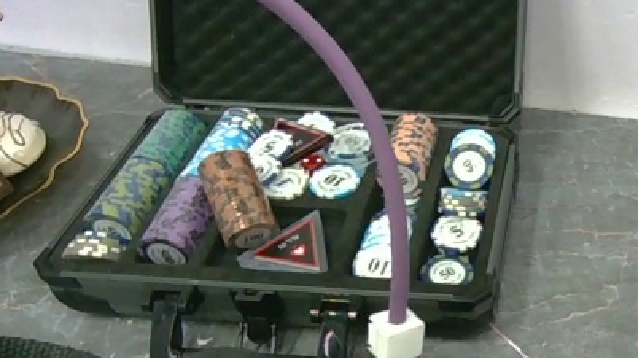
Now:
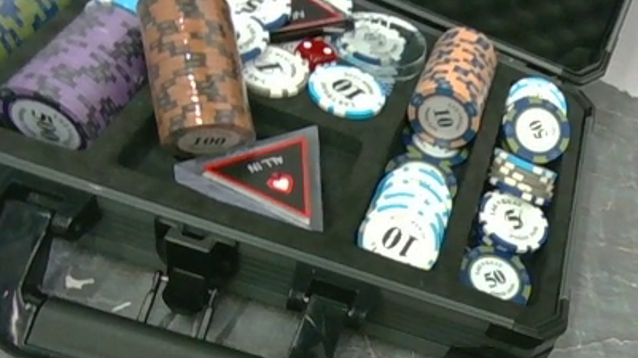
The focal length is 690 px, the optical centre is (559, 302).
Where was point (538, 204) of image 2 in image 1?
[473, 216]
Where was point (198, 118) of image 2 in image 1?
[242, 225]
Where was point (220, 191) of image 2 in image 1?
[265, 265]
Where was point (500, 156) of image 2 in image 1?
[443, 192]
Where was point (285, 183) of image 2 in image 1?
[301, 250]
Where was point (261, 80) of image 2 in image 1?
[279, 192]
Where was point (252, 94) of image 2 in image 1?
[273, 202]
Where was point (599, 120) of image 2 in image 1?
[542, 141]
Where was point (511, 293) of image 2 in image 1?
[459, 279]
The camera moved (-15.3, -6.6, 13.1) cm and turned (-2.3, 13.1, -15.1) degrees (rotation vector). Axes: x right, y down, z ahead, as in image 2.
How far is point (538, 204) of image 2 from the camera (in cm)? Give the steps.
In image 1: (473, 216)
Lens distortion: small
Corrected for the turn = (473, 216) rotated by (2.3, -13.1, 15.1) degrees = (337, 140)
Parallax in x = 337 − 538 = -201 px
Pixels from centre = 337 − 559 = -222 px
Depth = (focal length × move right − pixels from centre × move ahead) / parallax = (690 × (-15.3) − (-222) × 13.1) / (-201) = (-10557 − (-2908.2)) / (-201) = -7648.8 / (-201) = 38.1 cm
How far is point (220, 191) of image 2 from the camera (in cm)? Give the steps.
In image 1: (265, 265)
Lens distortion: small
Corrected for the turn = (265, 265) rotated by (2.3, -13.1, 15.1) degrees = (82, 121)
Parallax in x = 82 − 220 = -138 px
Pixels from centre = 82 − 559 = -477 px
Depth = (focal length × move right − pixels from centre × move ahead) / parallax = (690 × (-15.3) − (-477) × 13.1) / (-138) = (-10557 − (-6248.7)) / (-138) = -4308.3 / (-138) = 31.2 cm
